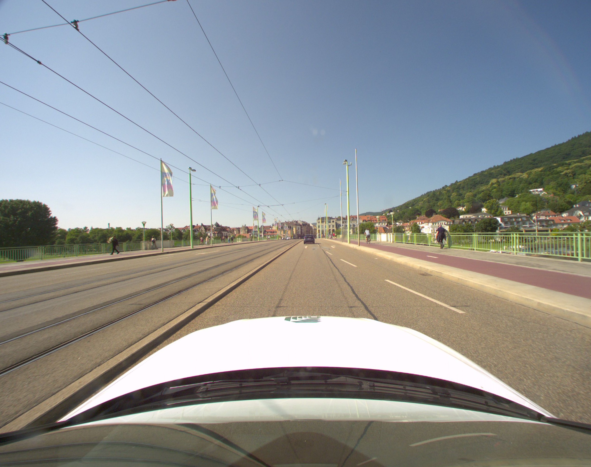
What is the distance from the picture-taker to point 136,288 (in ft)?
21.1

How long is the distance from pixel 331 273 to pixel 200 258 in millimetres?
10139

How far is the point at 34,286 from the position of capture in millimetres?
7935

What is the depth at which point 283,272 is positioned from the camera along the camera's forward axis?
28.9ft

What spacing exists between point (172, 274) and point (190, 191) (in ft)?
79.8

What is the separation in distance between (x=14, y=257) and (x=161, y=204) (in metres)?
10.7

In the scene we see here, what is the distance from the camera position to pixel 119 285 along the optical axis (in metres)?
6.85

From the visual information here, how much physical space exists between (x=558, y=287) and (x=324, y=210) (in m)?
69.0

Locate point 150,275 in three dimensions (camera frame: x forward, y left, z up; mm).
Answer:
(8655, 5840, -1670)

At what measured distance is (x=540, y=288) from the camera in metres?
4.91

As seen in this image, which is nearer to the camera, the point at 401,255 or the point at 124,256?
the point at 401,255

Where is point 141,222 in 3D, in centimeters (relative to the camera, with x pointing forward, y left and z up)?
(2700, 1937, 118)

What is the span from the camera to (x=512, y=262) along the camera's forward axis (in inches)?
329

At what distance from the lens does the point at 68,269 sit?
42.7ft

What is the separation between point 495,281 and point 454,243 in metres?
10.6

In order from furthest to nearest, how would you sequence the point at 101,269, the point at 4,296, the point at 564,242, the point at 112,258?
the point at 112,258 > the point at 101,269 > the point at 564,242 > the point at 4,296

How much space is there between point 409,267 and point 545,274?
156 inches

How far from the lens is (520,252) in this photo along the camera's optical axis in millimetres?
10203

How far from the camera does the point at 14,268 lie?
12.8 m

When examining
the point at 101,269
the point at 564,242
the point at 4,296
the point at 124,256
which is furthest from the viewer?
the point at 124,256

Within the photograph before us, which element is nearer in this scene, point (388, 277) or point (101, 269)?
point (388, 277)

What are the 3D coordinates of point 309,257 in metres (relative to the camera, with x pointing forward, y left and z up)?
(14.44, -0.67, -1.62)

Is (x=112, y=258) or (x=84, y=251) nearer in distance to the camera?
(x=112, y=258)
